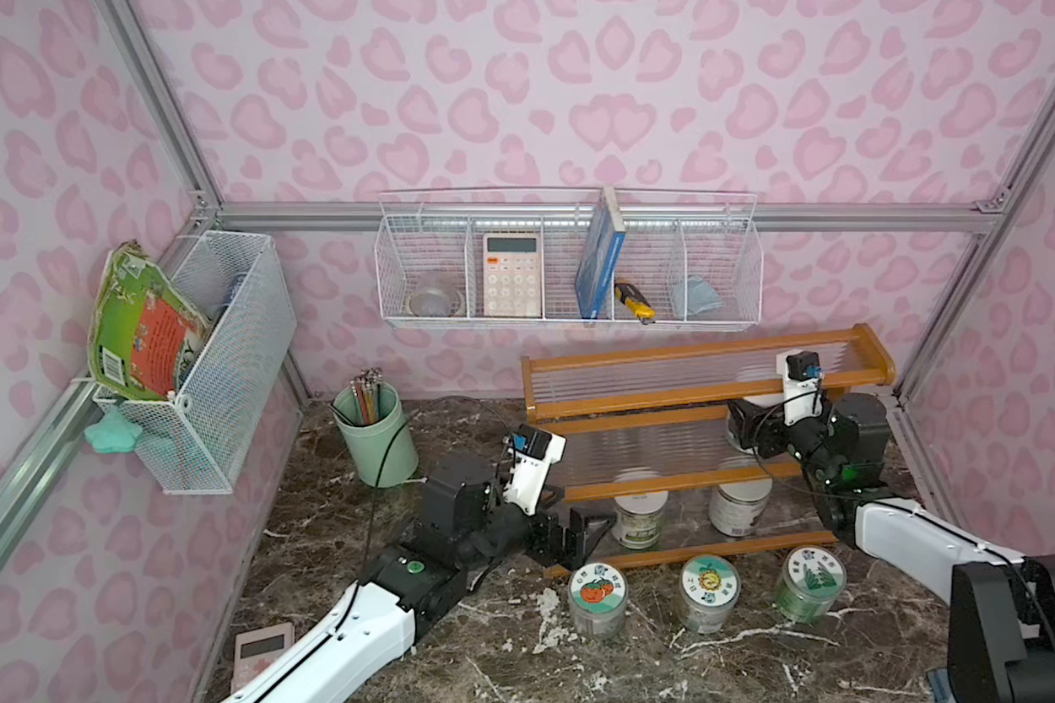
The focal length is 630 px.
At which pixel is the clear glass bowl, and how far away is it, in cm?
(432, 301), 97.2 cm
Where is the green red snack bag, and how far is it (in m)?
(145, 337), 0.751 m
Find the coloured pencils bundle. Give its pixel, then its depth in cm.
(366, 383), 100.8 cm
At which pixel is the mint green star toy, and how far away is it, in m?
(113, 432), 0.637 m
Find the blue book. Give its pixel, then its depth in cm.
(604, 245), 87.3 cm
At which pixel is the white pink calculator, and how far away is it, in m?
(514, 284), 0.961 m
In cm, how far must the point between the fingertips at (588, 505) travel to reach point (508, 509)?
12.1
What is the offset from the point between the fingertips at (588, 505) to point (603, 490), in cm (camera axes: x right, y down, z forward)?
2.4, -1.0, 11.8
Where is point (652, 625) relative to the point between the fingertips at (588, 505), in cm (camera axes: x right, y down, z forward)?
9.9, 19.2, 16.6
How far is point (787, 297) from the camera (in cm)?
110.7
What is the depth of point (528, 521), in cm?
68.0
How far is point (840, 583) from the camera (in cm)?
87.7
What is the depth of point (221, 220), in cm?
94.9
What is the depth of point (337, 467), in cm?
113.3
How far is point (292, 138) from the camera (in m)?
0.902
